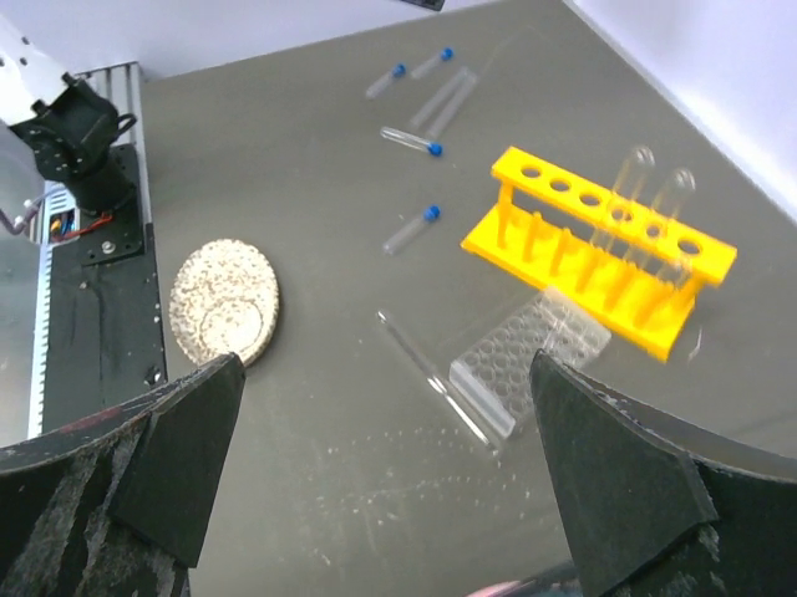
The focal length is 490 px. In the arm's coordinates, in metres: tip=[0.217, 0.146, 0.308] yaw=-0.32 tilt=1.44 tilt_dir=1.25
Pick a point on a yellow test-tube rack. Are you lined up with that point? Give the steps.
Yellow test-tube rack: at (643, 307)
Spot straight below the gripper: (391, 523)
Error right in the picture: about 0.235 m
Error up in the picture: about 0.180 m
Picture right, in the arm's axes = (cos(yaw), sin(yaw)) = (cos(-0.32), sin(-0.32)) = (0.949, -0.315)
Picture up, in the arm's axes = (-sin(yaw), cos(yaw)) = (0.315, 0.949)
Move = error right * picture right + error up * picture up = 0.235 * (0.949, -0.315) + 0.180 * (0.315, 0.949) = (0.280, 0.097) m
New position = tip + move = (0.217, 0.146) + (0.280, 0.097) = (0.497, 0.243) m
Distance to move = sqrt(0.280^2 + 0.097^2) = 0.296 m
Lined up (within 0.02 m)? 0.296 >= 0.02, so no
